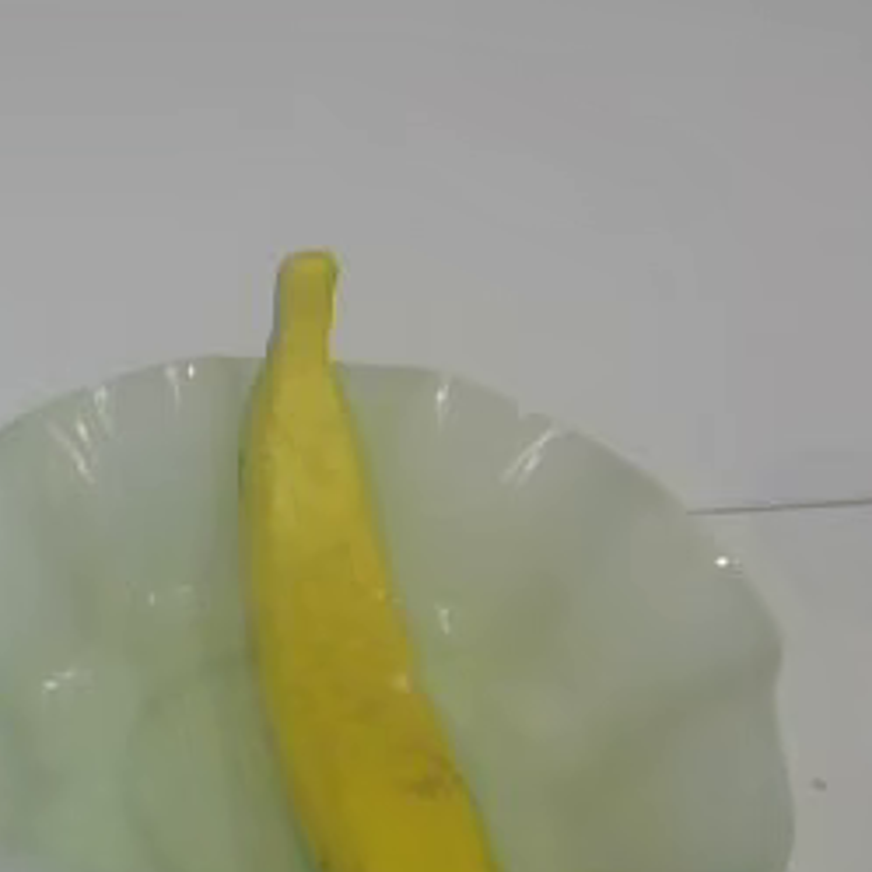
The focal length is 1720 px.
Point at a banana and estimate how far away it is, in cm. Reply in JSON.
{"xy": [351, 677], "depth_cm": 42.3}
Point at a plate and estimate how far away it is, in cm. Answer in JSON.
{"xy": [639, 730], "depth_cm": 42.7}
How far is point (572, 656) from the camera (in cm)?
45.1
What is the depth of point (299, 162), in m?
0.655
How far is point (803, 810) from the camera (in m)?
0.452
